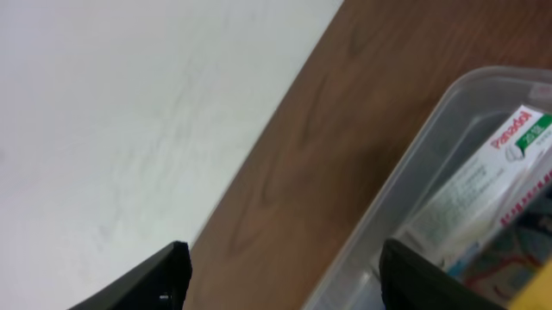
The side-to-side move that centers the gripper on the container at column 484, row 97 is 11.4 cm to the right.
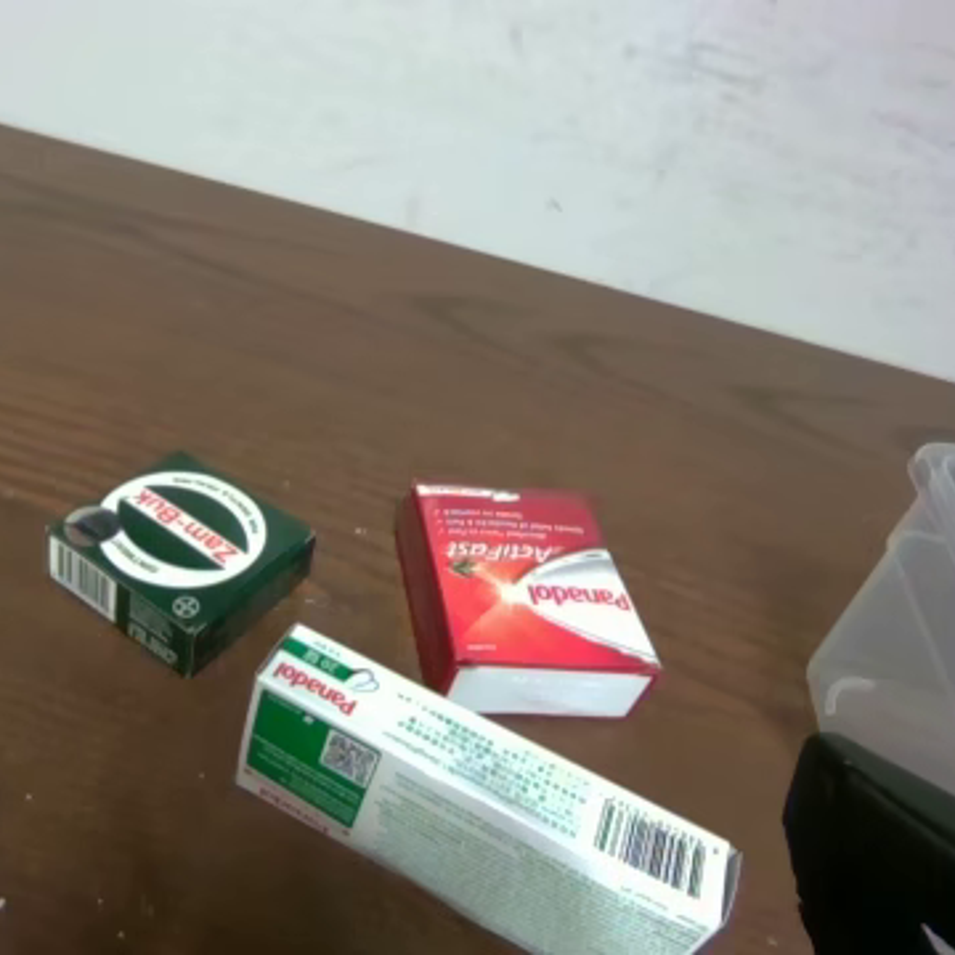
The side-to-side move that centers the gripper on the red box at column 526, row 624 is 5.4 cm to the right.
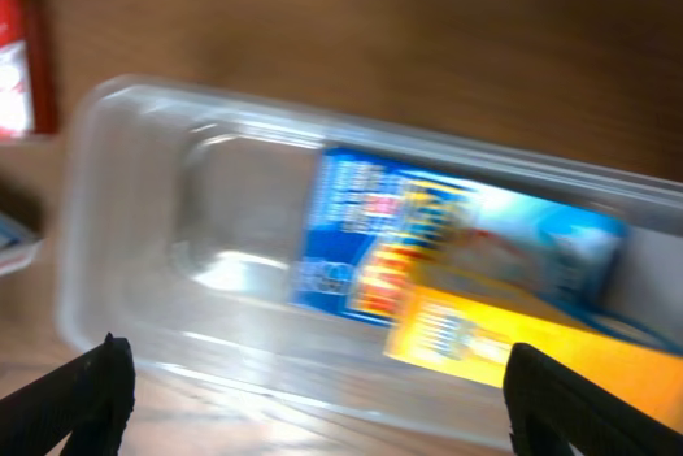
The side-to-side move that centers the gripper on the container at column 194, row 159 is 8.6 cm to the left.
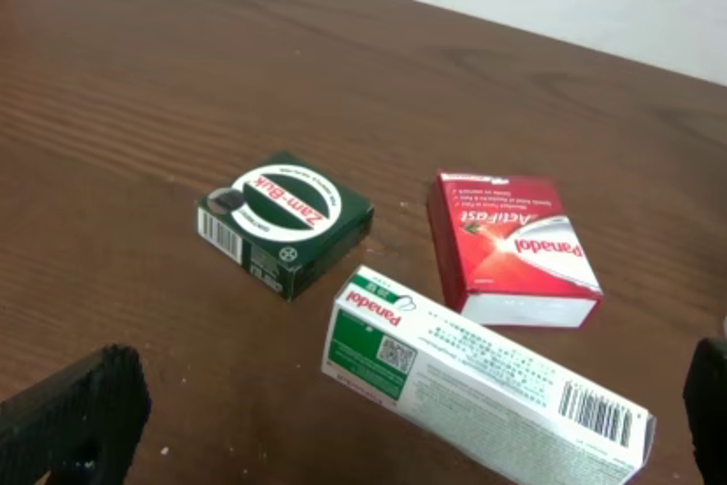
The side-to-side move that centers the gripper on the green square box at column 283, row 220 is 5.8 cm to the left.
